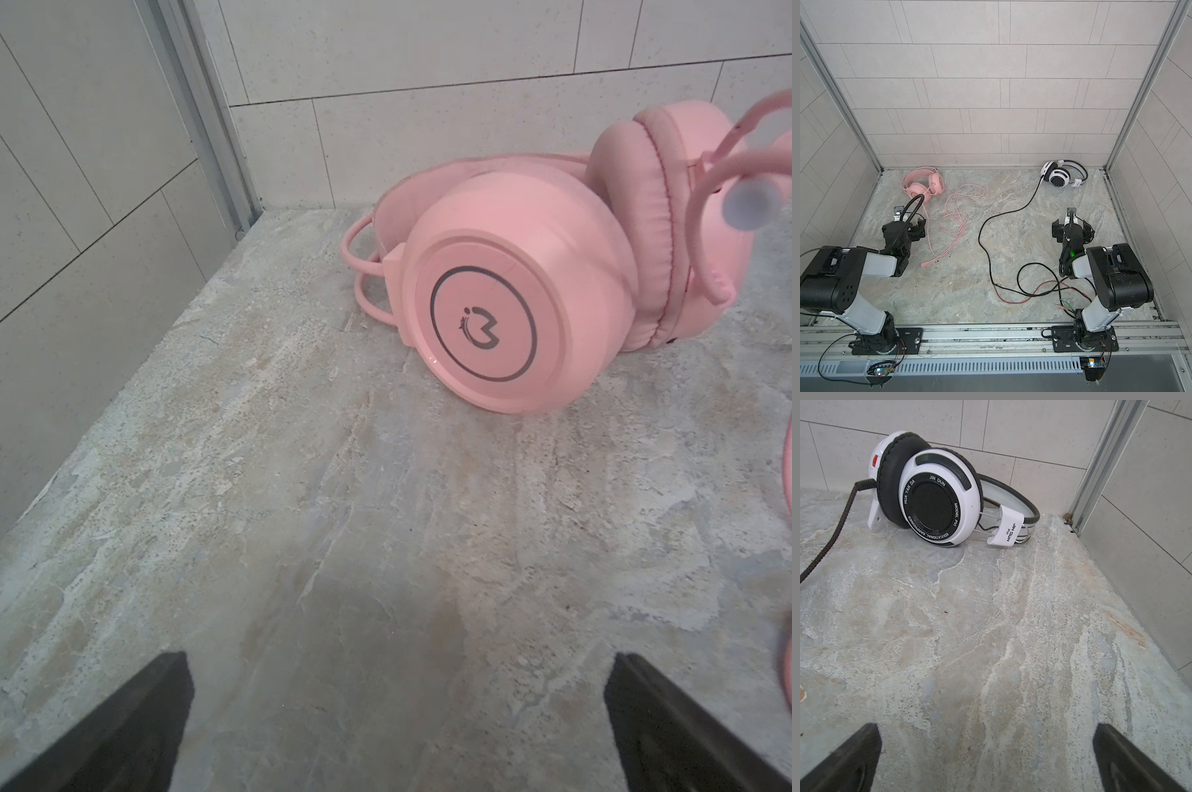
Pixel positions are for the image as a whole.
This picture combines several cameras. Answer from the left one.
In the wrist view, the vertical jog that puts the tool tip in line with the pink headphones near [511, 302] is 5 cm up.
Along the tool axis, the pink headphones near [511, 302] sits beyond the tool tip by 11 cm.
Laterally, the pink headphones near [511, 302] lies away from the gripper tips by 5 cm to the right.
